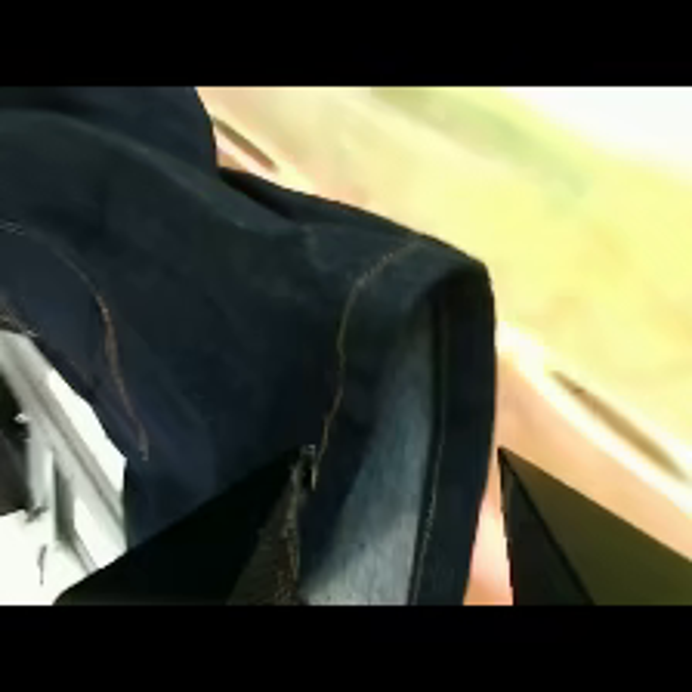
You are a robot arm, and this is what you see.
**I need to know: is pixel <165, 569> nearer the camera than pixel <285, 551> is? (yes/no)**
yes

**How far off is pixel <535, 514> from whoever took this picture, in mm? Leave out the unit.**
129

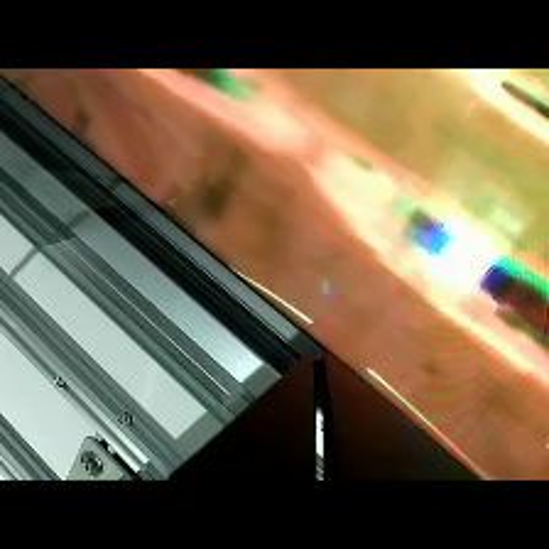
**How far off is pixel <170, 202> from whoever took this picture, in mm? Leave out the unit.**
298

